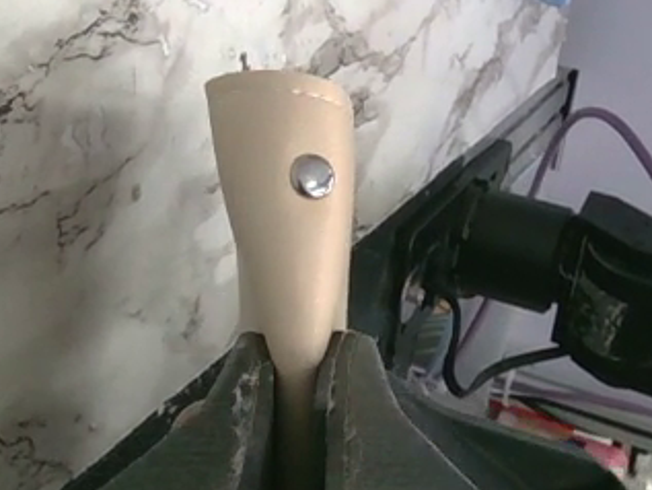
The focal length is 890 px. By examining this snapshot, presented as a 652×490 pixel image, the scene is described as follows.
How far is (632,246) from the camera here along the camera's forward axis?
1.464ft

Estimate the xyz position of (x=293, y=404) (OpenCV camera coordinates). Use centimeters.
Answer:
(-0.4, 1.9, 10.8)

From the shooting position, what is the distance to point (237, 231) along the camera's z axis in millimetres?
135

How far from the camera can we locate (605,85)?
29.46 inches

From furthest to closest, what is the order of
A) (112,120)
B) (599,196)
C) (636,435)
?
(636,435), (599,196), (112,120)

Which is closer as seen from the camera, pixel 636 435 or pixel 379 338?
pixel 379 338

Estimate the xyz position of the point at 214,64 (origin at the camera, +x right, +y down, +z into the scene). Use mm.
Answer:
(-28, -46, 231)

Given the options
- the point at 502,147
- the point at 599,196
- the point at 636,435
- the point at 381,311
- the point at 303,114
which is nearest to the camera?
the point at 303,114

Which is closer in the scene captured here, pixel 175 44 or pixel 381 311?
pixel 175 44

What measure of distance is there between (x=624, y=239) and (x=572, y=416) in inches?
16.89

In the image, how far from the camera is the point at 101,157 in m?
0.197

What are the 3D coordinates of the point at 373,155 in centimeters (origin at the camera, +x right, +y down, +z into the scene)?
(2.0, -3.6, 36.3)

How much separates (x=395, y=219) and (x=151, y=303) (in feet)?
0.652

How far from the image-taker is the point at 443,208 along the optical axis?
465mm

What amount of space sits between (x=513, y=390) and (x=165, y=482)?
80.5cm

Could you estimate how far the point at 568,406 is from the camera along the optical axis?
32.91 inches

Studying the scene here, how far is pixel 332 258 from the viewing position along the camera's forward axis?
0.133 meters

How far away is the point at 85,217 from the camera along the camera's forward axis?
19.8 centimetres

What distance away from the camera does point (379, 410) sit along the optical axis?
0.105m

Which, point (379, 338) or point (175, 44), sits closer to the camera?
point (175, 44)

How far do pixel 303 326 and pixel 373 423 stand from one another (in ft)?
0.107

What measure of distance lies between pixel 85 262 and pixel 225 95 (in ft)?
0.275

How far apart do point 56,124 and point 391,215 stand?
245mm
